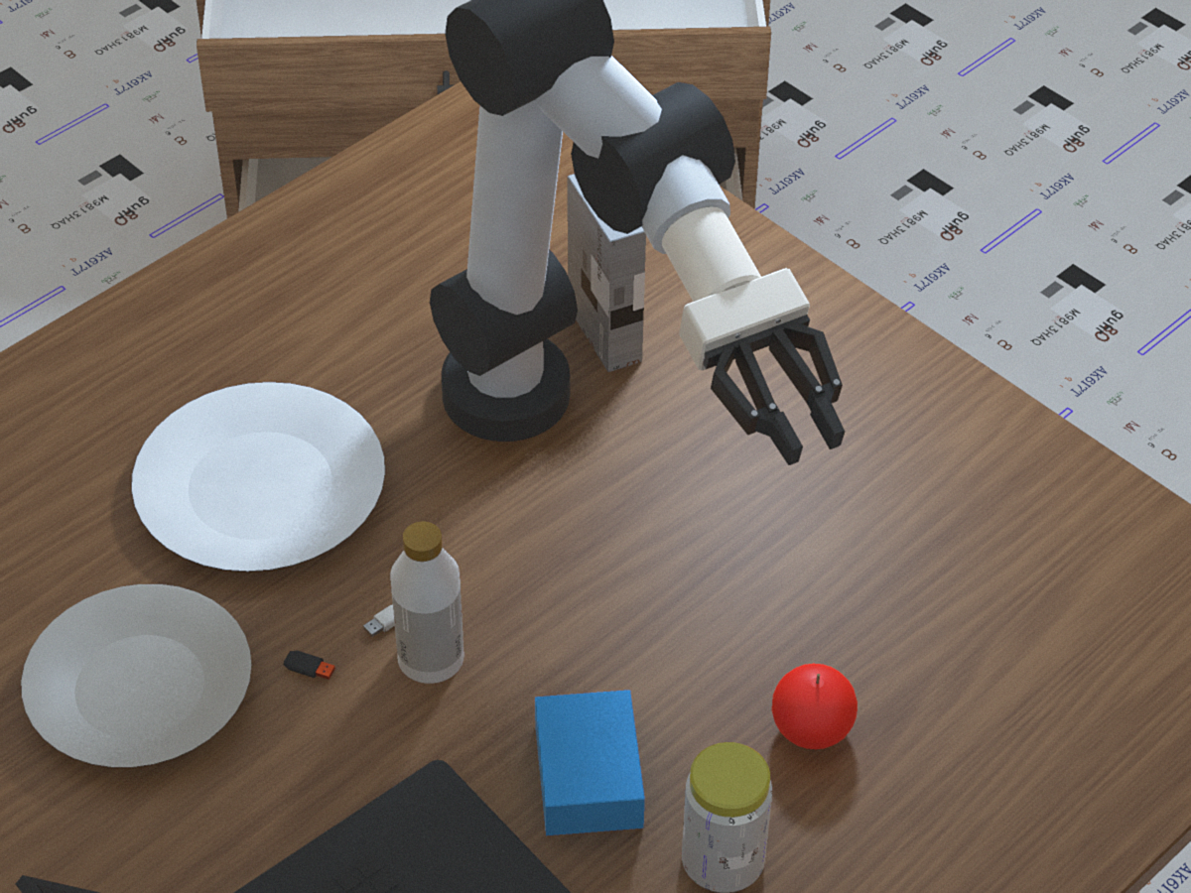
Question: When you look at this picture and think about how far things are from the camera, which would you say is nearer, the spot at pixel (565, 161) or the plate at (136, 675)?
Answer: The closer one is the plate at (136, 675).

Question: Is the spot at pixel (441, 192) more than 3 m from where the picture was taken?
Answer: no

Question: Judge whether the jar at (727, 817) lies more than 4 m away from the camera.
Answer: no

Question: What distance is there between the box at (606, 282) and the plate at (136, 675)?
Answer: roughly 0.53 m

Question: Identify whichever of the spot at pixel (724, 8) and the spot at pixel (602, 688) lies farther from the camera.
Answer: The spot at pixel (724, 8) is deeper.

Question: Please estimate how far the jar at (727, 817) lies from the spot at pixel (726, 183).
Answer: Estimated: 1.65 m.

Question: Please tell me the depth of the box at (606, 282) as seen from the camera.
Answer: The camera is 2.12 m from the box at (606, 282).

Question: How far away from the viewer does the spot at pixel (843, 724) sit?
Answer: About 1.89 m from the camera.

